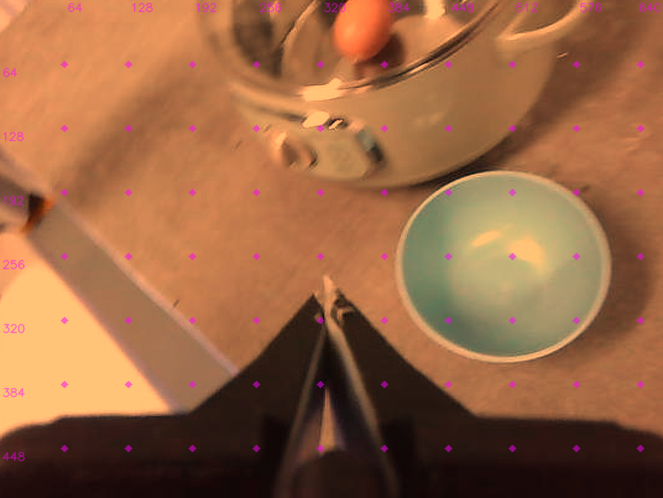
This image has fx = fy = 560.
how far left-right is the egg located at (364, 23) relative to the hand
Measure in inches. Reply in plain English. Probably 1.1 inches to the right.
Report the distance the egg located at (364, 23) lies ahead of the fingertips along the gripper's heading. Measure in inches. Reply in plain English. About 12.6 inches.
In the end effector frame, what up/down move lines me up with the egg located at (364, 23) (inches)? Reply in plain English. Target offset 1.7 inches up.
